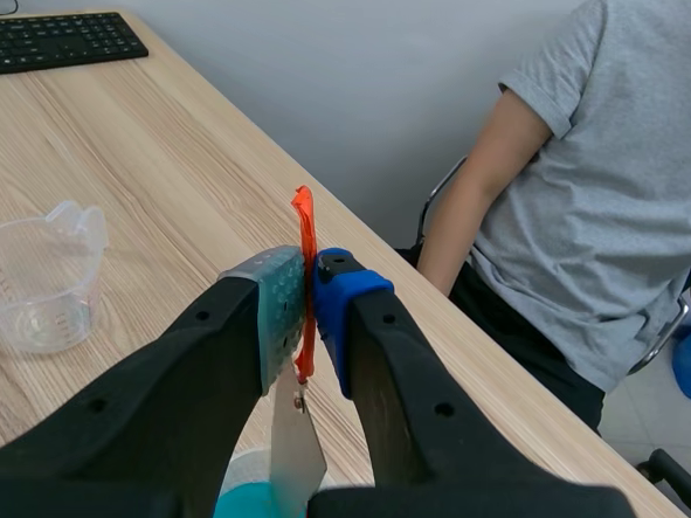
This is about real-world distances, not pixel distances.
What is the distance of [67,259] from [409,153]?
2.479 ft

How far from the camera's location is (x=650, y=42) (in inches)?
24.81

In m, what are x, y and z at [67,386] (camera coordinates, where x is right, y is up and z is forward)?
(-0.235, -0.108, 0.388)

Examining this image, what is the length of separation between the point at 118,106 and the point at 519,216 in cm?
63.3

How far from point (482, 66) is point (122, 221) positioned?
0.715 metres

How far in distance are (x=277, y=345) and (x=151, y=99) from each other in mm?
664

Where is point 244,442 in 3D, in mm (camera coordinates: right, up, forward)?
(-86, -157, 392)

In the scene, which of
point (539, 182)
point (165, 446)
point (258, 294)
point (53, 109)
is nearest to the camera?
point (165, 446)

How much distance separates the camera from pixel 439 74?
0.894m

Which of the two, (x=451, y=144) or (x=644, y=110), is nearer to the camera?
(x=644, y=110)

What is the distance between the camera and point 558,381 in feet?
2.366

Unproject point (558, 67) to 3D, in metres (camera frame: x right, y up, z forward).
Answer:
(0.323, 0.291, 0.680)

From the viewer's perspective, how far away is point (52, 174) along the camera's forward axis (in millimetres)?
533

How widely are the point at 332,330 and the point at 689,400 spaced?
77.58 inches

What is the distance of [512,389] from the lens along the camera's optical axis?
0.495 m

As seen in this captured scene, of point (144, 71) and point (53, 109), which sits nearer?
point (53, 109)

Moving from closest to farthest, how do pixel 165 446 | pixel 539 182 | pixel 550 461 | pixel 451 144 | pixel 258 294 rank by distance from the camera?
pixel 165 446, pixel 258 294, pixel 550 461, pixel 539 182, pixel 451 144

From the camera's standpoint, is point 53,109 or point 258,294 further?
point 53,109

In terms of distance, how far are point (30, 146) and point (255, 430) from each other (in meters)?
0.442

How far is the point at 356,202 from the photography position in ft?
3.766

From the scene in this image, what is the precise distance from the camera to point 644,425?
1464 millimetres

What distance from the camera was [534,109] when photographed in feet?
2.282

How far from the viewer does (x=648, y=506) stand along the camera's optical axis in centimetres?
44.3
